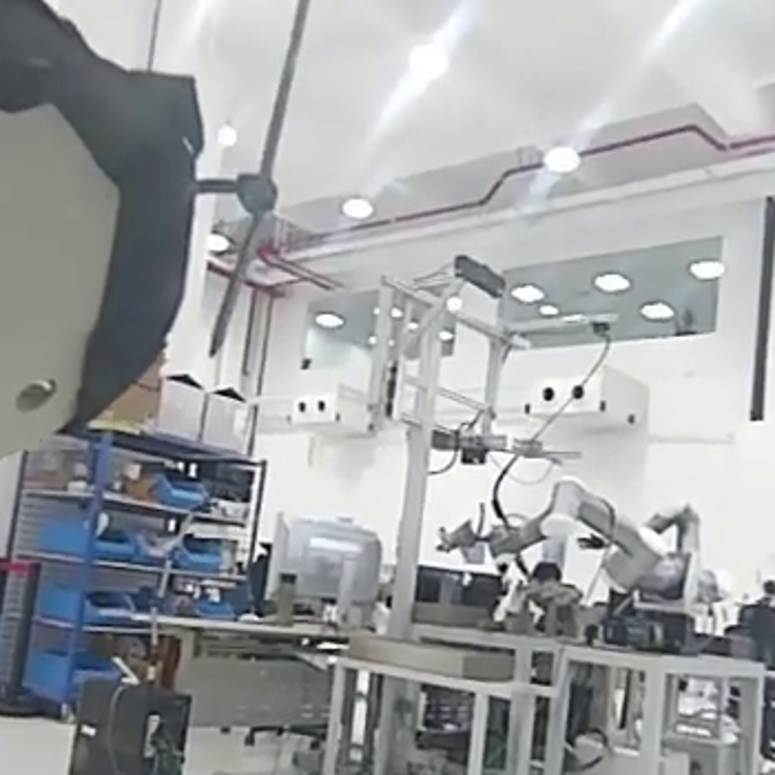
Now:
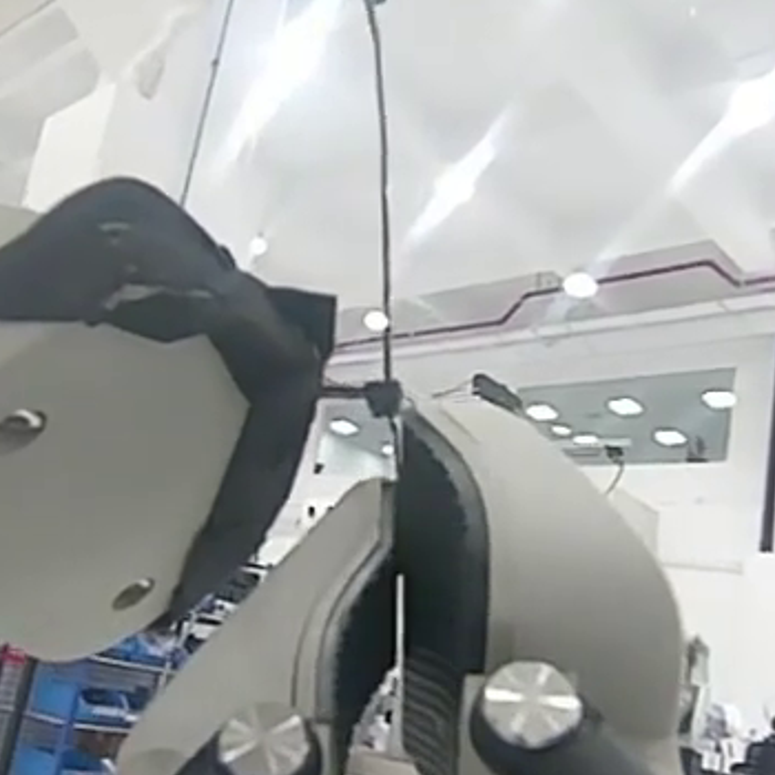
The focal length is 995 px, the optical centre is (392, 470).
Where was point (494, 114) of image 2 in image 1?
out of view
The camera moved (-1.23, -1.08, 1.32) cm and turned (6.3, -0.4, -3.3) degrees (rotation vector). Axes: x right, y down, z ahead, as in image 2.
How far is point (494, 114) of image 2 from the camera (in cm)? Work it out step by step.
In image 1: out of view, so can't triangulate
Depth by eye: about 490.1 cm
